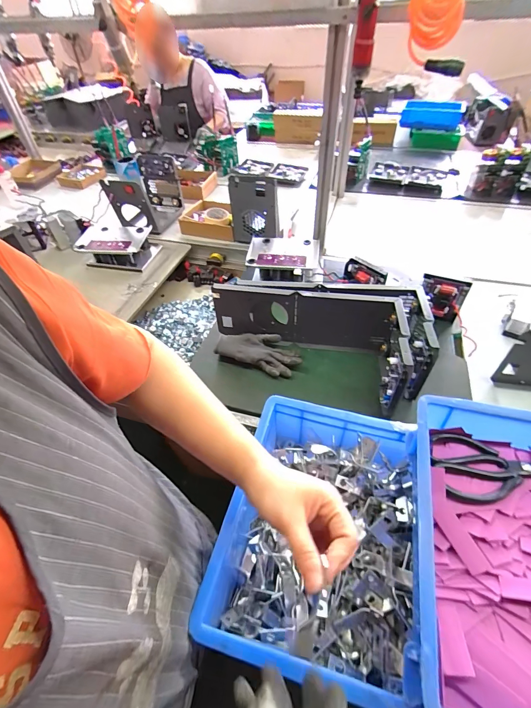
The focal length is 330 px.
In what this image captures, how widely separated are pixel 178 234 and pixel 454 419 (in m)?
1.058

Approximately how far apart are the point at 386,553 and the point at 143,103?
7.711 ft

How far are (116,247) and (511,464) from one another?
1.084 meters

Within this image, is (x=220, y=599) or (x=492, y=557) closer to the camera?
(x=492, y=557)

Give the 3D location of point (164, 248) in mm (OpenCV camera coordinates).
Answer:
(-343, -360, 1131)

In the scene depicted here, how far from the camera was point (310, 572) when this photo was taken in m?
0.254

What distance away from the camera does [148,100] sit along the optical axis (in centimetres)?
187.7

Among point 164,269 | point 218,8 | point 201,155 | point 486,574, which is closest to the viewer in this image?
point 486,574

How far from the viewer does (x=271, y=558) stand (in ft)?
1.539

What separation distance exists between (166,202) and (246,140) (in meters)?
0.887

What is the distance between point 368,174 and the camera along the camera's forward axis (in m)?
1.452

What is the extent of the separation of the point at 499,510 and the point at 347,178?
4.704ft

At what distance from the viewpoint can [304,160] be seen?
172.7cm

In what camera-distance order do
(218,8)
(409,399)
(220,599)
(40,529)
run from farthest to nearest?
(218,8) → (409,399) → (220,599) → (40,529)

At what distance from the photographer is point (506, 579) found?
0.310 m

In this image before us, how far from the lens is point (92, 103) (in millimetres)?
2024

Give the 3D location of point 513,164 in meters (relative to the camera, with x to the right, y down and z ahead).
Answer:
(0.940, -0.717, 1.261)

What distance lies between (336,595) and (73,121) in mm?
2900

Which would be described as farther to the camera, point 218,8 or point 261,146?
point 261,146

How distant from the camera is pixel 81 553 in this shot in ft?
0.670

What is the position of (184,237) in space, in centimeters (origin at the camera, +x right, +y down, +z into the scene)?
(-28.4, -40.9, 116.7)

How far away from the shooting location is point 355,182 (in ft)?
4.771

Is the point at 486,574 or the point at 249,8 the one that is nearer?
the point at 486,574
